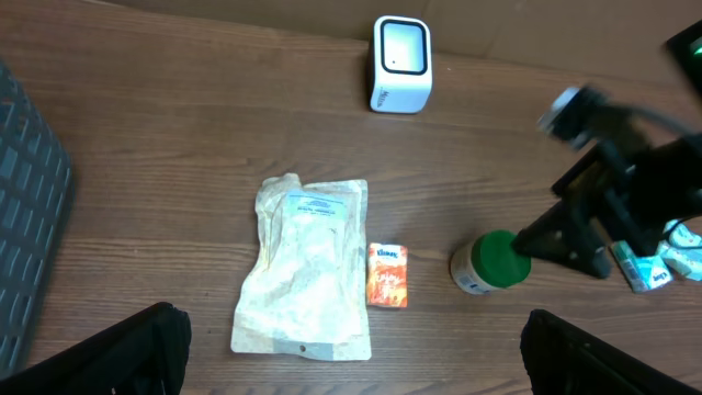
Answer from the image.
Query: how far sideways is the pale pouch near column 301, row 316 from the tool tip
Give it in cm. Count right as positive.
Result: -5.8
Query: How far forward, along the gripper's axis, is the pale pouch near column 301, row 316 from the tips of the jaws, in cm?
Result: 23.2
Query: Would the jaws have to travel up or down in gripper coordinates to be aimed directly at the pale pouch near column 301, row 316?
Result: down
